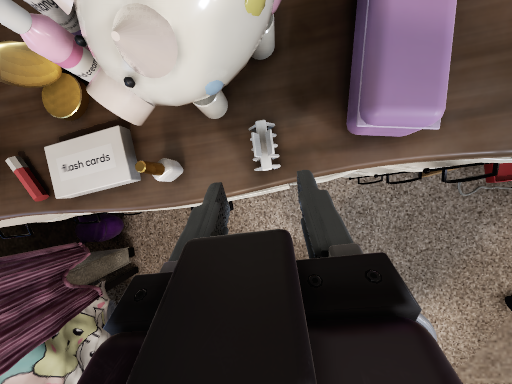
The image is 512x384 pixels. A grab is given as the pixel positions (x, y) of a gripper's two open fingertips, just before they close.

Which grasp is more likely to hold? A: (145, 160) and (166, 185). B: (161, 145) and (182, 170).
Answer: A

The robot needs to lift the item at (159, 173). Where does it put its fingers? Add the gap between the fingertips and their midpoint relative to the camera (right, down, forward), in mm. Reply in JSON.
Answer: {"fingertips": [[144, 181], [175, 157]], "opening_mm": 46, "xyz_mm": [-107, -25, 223]}

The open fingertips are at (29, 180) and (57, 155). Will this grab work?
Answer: No

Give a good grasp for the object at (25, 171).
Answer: [[17, 189], [46, 165]]

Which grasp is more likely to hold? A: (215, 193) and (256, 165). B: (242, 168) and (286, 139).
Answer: B

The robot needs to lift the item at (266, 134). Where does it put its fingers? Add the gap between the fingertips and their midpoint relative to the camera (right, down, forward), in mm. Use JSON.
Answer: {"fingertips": [[243, 152], [287, 144]], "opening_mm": 52, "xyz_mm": [11, -51, 235]}

